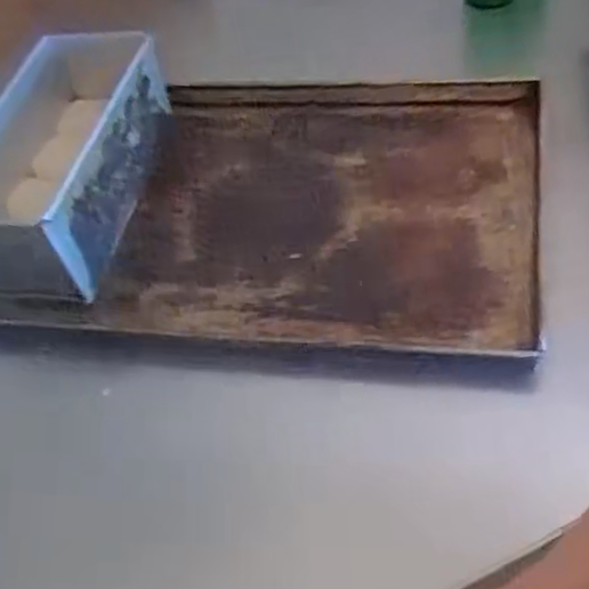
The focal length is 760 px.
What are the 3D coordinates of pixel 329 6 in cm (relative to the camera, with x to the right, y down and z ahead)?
(6.8, -55.6, 147.6)

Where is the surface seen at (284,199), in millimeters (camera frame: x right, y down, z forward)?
(-11, -108, 867)

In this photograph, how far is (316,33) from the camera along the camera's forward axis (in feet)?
5.06

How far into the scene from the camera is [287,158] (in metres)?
0.91

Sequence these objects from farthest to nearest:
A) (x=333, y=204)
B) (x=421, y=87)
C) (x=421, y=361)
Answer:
(x=421, y=87), (x=333, y=204), (x=421, y=361)

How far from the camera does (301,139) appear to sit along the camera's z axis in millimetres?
921

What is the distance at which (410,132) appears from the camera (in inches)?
35.77

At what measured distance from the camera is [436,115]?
925 mm

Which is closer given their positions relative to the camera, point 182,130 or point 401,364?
point 401,364

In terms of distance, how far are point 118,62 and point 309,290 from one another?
399mm

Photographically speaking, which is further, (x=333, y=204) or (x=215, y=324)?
(x=333, y=204)

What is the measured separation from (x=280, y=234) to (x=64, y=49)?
1.178ft

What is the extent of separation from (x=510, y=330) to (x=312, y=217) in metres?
0.26

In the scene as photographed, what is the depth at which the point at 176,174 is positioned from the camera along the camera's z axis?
2.967 feet

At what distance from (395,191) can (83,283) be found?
0.35 m

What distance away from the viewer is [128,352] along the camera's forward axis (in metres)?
0.74

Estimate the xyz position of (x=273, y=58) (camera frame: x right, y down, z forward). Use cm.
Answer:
(-4.3, -48.8, 158.5)

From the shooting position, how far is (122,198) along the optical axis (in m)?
0.85

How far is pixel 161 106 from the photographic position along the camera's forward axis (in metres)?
0.92

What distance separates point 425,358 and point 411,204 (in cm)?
21.5

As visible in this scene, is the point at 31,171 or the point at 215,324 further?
the point at 31,171

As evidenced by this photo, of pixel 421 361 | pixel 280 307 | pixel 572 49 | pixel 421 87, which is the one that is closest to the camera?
pixel 421 361

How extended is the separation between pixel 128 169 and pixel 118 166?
0.076ft
